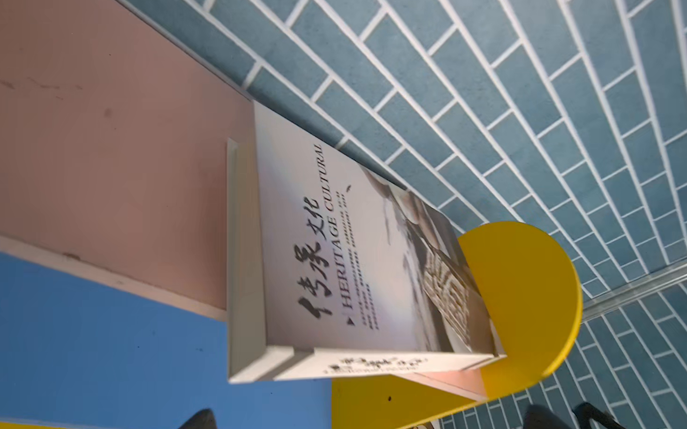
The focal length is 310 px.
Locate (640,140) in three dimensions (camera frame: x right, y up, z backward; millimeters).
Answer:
(430, 99, -425)

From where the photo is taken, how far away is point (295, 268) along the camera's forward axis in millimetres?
177

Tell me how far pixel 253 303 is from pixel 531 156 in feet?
1.460

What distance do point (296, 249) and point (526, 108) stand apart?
36.6 centimetres

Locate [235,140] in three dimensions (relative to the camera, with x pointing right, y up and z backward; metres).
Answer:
(-0.087, 0.055, -0.270)

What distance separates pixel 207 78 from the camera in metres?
0.290

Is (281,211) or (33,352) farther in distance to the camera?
(33,352)

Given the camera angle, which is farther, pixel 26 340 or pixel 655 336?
pixel 655 336

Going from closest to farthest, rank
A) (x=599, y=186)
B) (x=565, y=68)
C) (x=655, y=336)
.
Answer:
(x=565, y=68) < (x=599, y=186) < (x=655, y=336)

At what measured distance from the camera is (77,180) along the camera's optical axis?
0.563 ft

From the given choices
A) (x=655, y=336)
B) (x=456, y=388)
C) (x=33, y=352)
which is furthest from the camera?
(x=655, y=336)

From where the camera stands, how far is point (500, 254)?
0.378 m

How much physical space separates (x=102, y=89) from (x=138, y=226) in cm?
9.5

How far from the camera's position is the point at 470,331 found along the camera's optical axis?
0.277 metres

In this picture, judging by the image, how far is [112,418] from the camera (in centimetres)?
32.5

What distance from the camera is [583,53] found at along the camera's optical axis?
13.74 inches

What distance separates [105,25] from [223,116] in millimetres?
88

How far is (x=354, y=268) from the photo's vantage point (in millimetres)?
212

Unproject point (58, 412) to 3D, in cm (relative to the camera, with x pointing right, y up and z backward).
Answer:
(-26.8, -17.5, -30.5)

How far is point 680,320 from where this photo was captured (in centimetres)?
61.6

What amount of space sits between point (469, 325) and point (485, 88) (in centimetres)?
26.3

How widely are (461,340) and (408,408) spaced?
181 mm

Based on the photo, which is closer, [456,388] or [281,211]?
[281,211]
